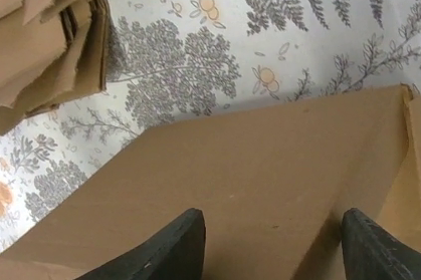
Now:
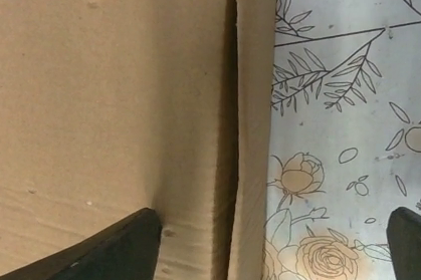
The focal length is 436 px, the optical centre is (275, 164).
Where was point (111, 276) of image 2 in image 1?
on the gripper
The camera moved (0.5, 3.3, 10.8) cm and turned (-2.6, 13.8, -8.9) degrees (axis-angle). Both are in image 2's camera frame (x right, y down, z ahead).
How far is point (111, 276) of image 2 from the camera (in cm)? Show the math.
Same point in image 1: it moves with the camera, so can't triangulate
Estimated depth ~ 10.7 cm
